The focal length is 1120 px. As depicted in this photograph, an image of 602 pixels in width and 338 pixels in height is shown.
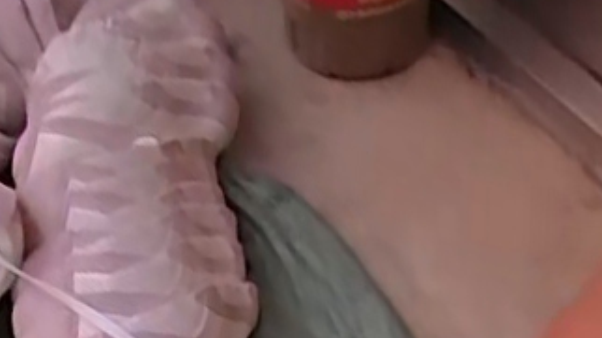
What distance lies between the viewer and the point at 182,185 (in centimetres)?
93.1

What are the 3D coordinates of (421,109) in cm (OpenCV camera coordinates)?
(12.5, -6.2, 116.2)

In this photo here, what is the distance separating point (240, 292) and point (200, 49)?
0.279m

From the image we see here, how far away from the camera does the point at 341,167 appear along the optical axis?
43.18 inches

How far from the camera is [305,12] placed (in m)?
1.152

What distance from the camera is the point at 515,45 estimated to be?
1198 mm

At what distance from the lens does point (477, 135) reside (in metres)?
1.143

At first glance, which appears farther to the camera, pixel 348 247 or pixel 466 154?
pixel 466 154

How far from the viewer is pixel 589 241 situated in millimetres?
1035

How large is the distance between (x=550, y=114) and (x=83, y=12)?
0.482 m

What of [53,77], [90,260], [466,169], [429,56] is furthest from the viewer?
[429,56]

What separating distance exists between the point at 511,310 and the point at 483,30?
37.7 cm

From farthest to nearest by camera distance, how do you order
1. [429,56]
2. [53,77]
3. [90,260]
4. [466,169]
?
[429,56]
[466,169]
[53,77]
[90,260]

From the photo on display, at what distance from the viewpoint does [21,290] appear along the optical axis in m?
0.823

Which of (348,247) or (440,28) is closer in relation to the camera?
(348,247)

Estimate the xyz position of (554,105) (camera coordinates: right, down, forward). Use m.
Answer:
(0.263, -0.066, 1.162)

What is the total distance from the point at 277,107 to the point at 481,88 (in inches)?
8.66

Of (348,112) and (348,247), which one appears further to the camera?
(348,112)

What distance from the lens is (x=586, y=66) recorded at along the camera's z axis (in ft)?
3.907

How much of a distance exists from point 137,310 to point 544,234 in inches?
16.60

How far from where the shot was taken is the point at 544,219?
105.1cm

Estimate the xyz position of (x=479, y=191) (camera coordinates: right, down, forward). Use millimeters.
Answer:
(173, 22, 1082)

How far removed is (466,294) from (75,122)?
37.0 centimetres
